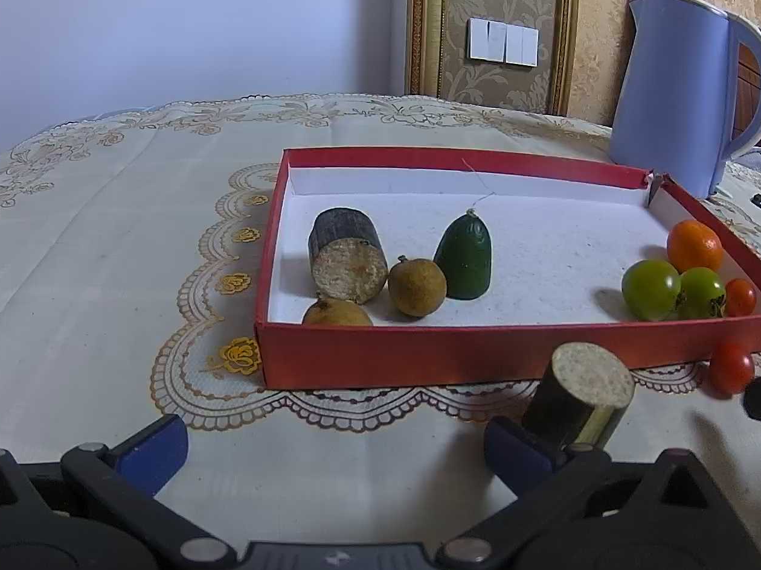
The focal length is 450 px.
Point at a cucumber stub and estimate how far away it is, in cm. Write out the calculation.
Location: (464, 250)
Endpoints: (462, 215), (462, 299)
Size in pixels = 299 − 215 = 84 px
Physical size ≈ 3.9 cm
Depth = focal length × physical size ÷ size in pixels = 450 × 3.9 ÷ 84 = 20.9 cm
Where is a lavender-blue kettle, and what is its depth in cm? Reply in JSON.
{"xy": [676, 106], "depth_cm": 33.4}
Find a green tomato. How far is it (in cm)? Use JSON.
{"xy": [652, 283], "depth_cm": 18.6}
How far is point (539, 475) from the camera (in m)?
0.10
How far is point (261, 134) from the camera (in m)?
0.43
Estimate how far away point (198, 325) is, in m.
0.20
